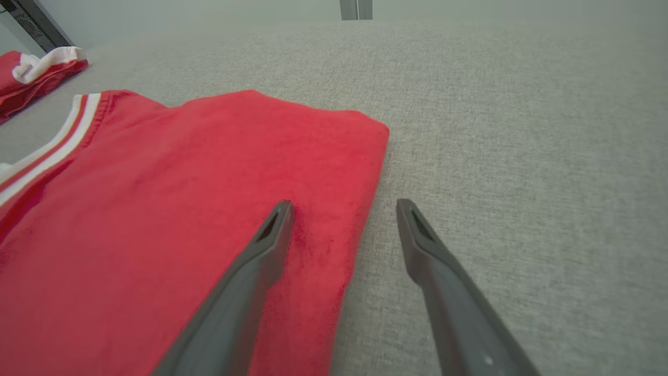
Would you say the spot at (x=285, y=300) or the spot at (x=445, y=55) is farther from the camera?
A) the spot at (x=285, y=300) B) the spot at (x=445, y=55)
B) the spot at (x=445, y=55)
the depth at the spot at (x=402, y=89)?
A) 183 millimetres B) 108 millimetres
A) 183 millimetres
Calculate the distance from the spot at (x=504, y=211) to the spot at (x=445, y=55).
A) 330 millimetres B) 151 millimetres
B) 151 millimetres
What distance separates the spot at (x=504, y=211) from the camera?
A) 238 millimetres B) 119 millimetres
B) 119 millimetres
